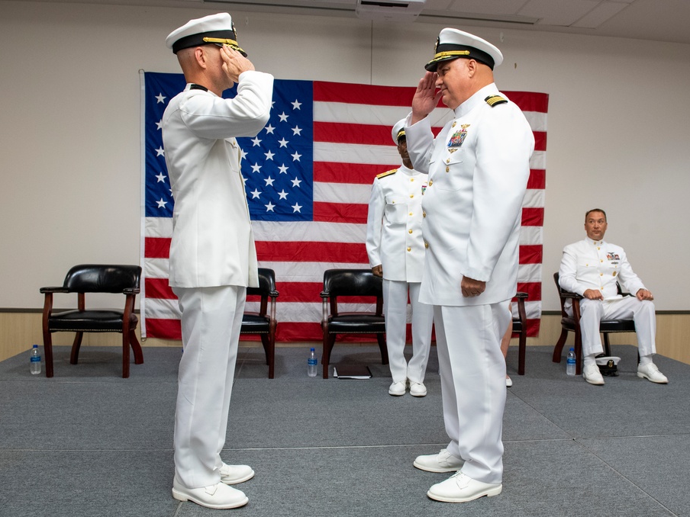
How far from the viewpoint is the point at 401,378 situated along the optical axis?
12.4 feet

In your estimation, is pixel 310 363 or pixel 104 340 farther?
pixel 104 340

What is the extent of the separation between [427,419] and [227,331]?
5.23 ft

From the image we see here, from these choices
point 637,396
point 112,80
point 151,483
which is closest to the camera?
point 151,483

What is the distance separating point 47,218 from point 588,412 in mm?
4752

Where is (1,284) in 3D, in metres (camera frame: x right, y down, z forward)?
(-3.16, 0.24, 5.02)

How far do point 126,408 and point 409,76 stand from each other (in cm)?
389

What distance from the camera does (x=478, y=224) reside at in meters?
2.02

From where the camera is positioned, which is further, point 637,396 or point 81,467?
point 637,396

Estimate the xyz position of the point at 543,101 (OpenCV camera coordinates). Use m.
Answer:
(1.95, -1.55, 5.40)

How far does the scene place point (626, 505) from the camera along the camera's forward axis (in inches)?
83.7

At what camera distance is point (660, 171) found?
18.8 feet

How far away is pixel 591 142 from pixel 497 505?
179 inches

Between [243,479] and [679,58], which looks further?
[679,58]

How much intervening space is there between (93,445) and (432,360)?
2929 millimetres

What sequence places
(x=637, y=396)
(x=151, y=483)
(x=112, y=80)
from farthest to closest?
(x=112, y=80), (x=637, y=396), (x=151, y=483)

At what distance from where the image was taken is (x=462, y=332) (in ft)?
7.03

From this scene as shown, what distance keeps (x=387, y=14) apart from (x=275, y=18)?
1.13m

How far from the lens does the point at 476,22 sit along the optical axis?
530 centimetres

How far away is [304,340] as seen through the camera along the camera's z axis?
524 cm

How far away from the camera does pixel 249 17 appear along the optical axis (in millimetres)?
5130

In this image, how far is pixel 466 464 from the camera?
220cm

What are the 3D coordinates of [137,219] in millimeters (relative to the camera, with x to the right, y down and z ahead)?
(-1943, -361, 5128)
